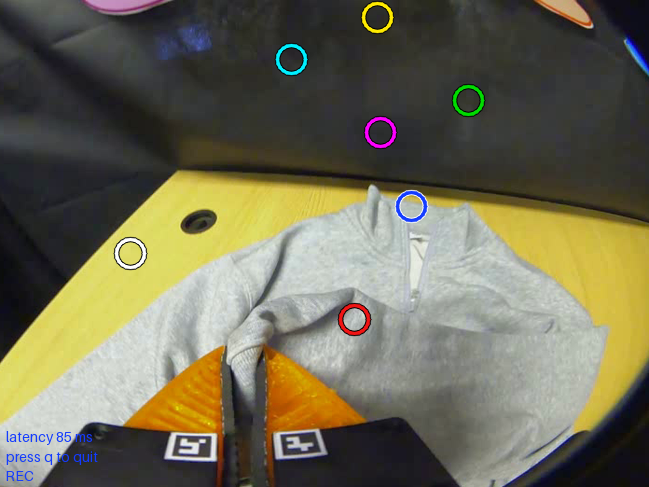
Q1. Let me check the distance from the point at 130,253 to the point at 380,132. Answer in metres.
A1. The distance is about 0.399 m.

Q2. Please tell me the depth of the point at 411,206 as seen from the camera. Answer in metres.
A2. It's about 0.406 m away.

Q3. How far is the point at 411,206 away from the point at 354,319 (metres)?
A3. About 0.256 m, straight-line.

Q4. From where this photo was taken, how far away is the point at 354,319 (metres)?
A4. 0.200 m.

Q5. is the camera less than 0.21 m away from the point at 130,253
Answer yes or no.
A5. no

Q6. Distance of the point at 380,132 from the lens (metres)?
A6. About 0.372 m.

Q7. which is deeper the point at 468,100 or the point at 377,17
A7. The farther one is the point at 468,100.

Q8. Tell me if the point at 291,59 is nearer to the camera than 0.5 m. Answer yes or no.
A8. yes

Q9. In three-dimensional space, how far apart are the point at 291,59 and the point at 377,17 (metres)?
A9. approx 0.124 m

